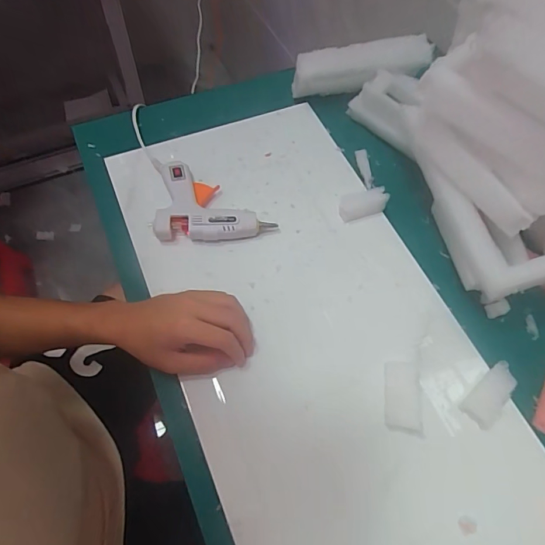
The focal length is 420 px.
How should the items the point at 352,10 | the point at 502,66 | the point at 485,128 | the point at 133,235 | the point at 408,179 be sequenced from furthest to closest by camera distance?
the point at 352,10 > the point at 408,179 > the point at 133,235 > the point at 485,128 > the point at 502,66

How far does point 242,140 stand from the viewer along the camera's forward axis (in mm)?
585

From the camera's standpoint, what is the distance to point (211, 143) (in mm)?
577

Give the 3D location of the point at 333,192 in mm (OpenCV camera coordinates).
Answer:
(76, -101, 535)

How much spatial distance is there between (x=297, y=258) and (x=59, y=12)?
1.371 meters

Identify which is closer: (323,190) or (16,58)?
(323,190)

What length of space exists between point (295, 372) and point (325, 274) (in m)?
0.120

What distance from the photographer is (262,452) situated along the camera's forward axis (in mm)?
403

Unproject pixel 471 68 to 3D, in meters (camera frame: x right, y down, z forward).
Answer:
(0.179, -0.184, 0.387)

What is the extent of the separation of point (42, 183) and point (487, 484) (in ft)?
5.059

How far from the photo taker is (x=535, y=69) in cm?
34.7

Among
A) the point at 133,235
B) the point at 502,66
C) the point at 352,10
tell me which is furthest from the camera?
the point at 352,10

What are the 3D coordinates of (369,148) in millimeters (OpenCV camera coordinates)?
(136, -174, 597)

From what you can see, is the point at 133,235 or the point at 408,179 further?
the point at 408,179

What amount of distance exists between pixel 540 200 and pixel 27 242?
1424mm

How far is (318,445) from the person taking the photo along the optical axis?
40.7 cm

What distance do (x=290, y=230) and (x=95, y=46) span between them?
134.2 centimetres

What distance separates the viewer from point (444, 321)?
0.466 metres

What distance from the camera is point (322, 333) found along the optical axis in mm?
451

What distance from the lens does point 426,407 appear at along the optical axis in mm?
414

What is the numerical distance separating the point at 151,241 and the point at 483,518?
431 mm

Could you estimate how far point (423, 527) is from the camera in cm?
37.1

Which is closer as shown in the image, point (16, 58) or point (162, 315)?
point (162, 315)
